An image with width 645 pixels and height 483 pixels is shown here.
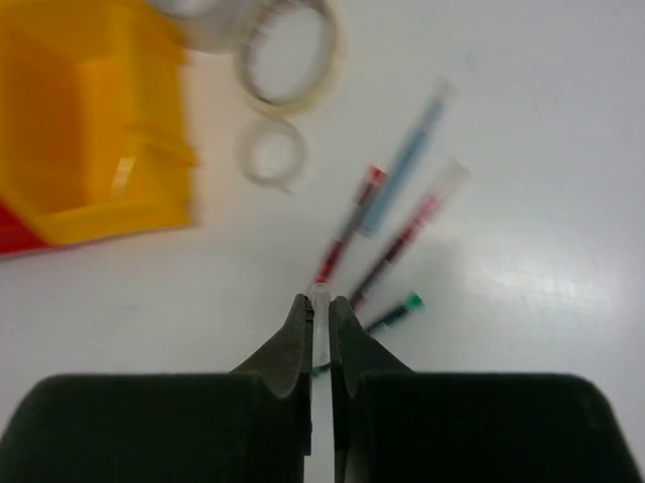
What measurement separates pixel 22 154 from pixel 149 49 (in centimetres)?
12.7

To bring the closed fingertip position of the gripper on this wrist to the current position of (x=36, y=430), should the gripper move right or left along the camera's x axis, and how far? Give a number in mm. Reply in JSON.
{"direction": "left", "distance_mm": 21}

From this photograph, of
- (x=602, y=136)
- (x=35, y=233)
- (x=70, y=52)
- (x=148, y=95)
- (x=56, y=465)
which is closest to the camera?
(x=56, y=465)

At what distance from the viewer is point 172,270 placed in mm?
318

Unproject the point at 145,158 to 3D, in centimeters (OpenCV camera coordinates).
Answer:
(-11.9, -5.6, 25.9)

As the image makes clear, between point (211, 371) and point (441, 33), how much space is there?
0.982 feet

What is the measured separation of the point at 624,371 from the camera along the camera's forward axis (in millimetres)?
234

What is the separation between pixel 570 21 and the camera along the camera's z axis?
0.824 feet

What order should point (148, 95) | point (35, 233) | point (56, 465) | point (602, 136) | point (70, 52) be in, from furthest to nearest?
point (70, 52)
point (35, 233)
point (148, 95)
point (602, 136)
point (56, 465)

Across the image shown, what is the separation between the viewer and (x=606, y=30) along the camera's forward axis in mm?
246

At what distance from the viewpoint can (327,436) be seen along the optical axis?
279 millimetres

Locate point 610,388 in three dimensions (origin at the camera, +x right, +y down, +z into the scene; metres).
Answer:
(0.170, 0.087, 0.235)

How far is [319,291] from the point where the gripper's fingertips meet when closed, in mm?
135

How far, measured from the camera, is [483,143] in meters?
0.26

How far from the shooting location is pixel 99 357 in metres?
0.33

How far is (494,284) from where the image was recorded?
255mm

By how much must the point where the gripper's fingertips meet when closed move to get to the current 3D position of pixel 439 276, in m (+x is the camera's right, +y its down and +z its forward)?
(0.077, -0.002, 0.115)

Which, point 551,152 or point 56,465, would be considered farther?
point 551,152

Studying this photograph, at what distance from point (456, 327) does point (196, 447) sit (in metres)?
0.25

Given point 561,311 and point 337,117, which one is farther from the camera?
point 337,117

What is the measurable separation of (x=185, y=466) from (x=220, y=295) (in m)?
0.29

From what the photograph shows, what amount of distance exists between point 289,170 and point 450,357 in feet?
0.57

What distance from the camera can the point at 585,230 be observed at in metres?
0.24

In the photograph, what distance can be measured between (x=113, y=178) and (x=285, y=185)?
6.09 inches

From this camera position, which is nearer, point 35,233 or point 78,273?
point 35,233

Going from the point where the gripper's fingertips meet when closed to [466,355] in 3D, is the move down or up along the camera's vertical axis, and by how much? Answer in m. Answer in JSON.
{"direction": "down", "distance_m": 0.050}

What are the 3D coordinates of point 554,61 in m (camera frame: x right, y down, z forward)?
(0.147, -0.118, 0.252)
